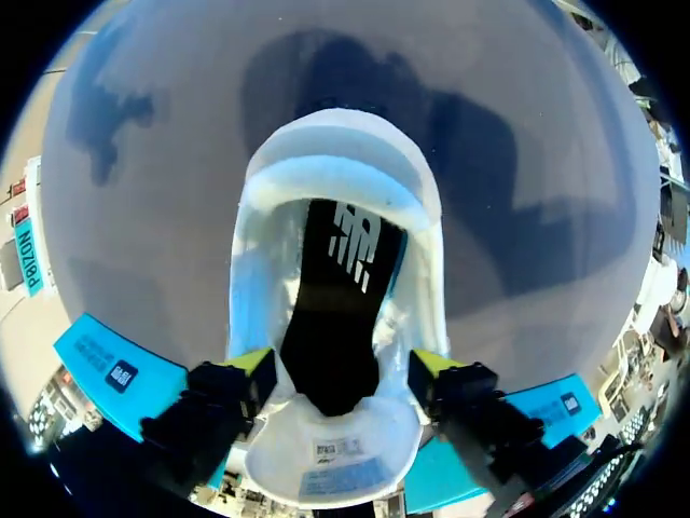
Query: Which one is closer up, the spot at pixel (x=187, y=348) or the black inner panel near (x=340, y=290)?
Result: The black inner panel near (x=340, y=290) is the nearer one.
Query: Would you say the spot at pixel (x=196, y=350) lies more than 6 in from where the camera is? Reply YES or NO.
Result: YES
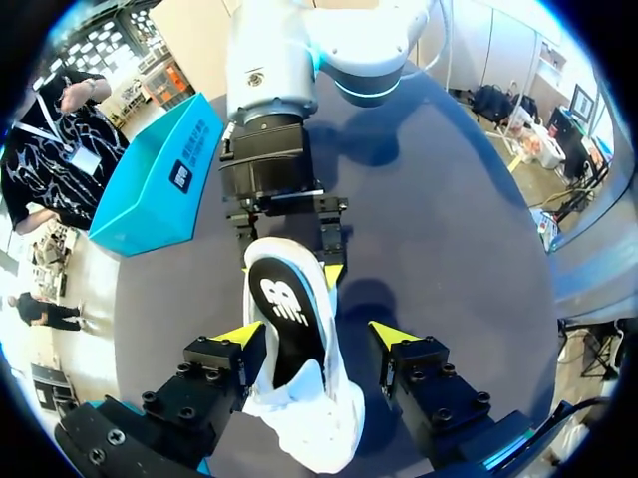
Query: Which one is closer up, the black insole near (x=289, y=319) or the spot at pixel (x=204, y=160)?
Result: The black insole near (x=289, y=319) is the nearer one.
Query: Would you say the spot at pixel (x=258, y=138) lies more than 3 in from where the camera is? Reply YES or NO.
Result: YES
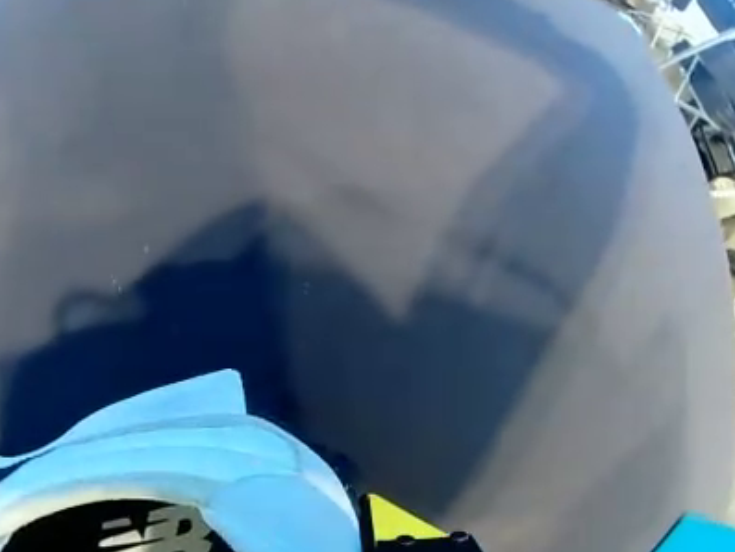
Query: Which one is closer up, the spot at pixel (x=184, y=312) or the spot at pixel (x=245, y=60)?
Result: The spot at pixel (x=184, y=312) is the nearer one.
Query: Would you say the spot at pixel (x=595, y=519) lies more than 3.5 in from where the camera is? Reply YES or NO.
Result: YES
